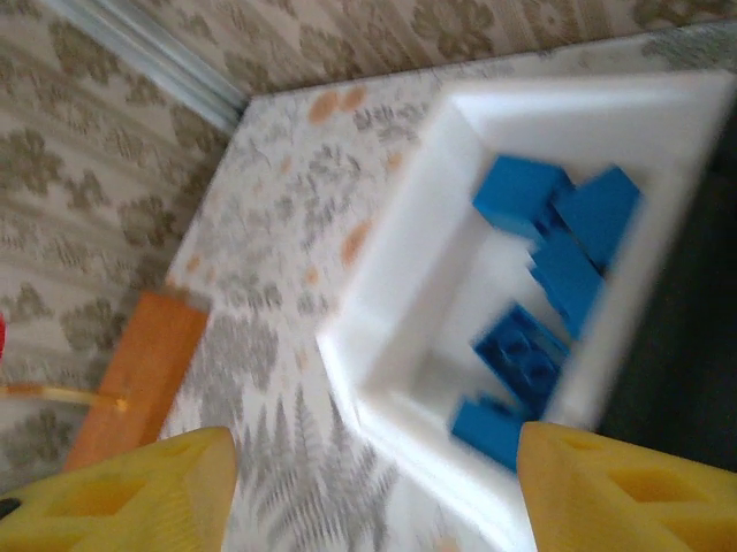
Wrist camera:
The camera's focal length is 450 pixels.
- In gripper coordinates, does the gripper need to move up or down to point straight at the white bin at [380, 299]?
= down
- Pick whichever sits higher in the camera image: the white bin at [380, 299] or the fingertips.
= The white bin at [380, 299]
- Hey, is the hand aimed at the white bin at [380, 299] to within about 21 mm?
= No
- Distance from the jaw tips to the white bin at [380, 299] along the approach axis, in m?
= 0.127
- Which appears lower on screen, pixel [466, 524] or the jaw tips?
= Pixel [466, 524]
